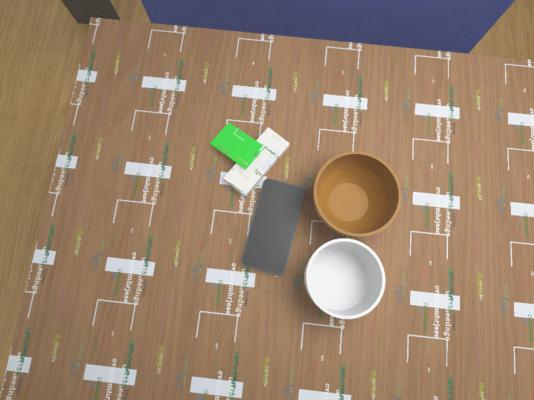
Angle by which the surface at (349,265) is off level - 0 degrees
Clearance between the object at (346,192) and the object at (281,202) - 1 inch
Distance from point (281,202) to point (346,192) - 4 inches
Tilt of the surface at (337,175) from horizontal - 50 degrees
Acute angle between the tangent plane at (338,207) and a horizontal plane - 0 degrees
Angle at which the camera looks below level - 77 degrees
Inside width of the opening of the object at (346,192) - 5 inches
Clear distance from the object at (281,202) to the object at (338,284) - 1 inch
